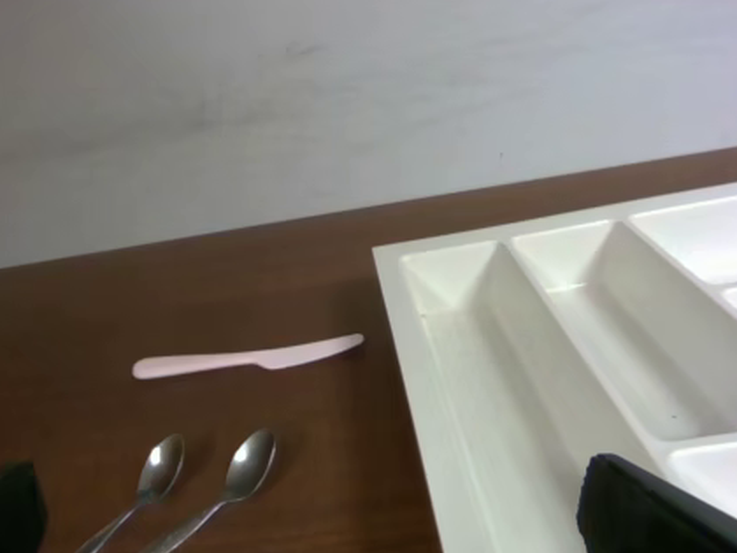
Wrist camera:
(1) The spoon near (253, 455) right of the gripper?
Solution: Nope.
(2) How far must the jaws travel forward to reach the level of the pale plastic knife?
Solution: 10.9 inches.
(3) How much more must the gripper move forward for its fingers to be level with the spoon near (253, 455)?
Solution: 6.7 inches.
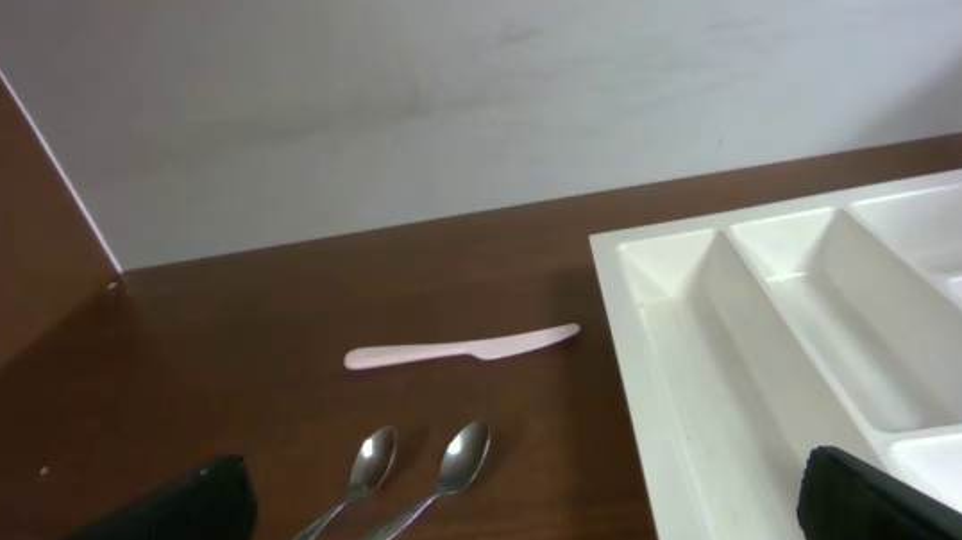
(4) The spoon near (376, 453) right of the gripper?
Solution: Nope.
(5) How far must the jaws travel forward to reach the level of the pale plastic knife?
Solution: 10.9 inches.
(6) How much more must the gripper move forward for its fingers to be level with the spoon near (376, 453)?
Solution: 7.2 inches.
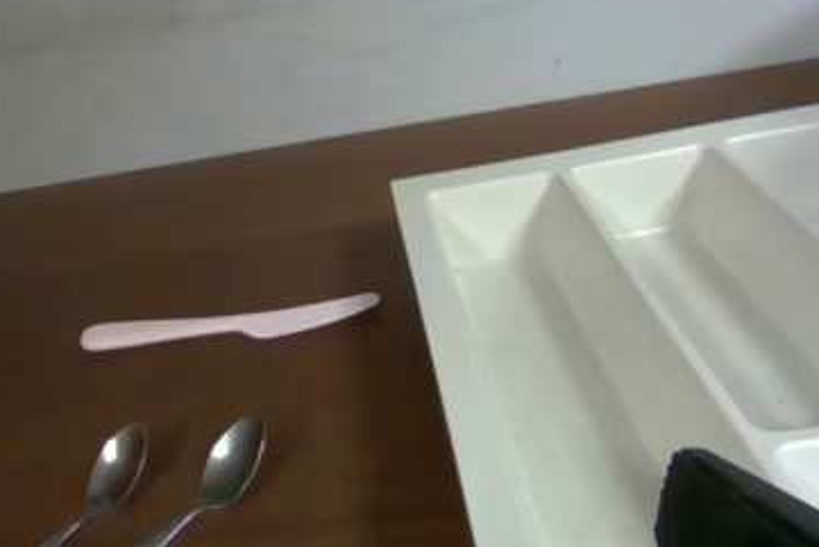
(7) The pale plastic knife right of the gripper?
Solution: Nope.
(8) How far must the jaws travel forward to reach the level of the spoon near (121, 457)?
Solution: 7.2 inches.
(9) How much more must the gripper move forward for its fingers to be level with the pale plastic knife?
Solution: 10.9 inches.
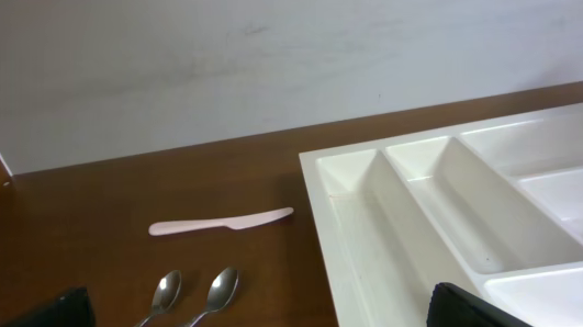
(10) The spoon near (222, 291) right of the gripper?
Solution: Nope.
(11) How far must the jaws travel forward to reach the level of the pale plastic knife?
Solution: 10.9 inches.
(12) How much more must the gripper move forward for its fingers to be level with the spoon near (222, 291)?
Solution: 6.6 inches.
